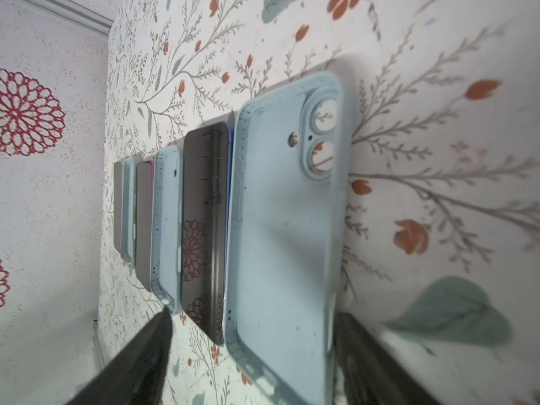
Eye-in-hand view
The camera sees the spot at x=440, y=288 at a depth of 80 mm.
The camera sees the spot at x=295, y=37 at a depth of 122 mm.
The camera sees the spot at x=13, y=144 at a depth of 458 mm.
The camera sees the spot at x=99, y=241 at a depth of 596 mm.
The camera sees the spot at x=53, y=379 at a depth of 555 mm.
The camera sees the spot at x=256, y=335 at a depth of 142 mm.
